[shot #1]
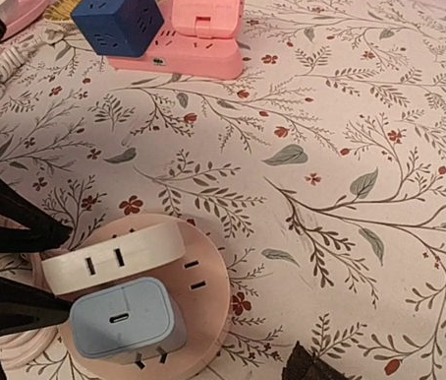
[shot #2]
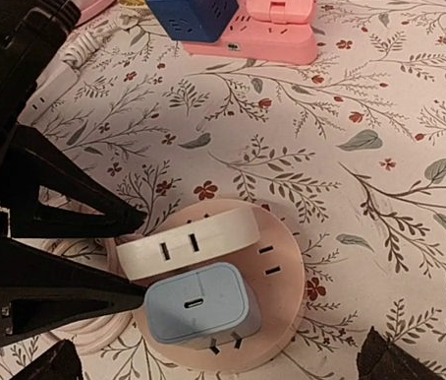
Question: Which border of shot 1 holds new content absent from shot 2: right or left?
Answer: right

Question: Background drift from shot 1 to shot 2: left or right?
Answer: right

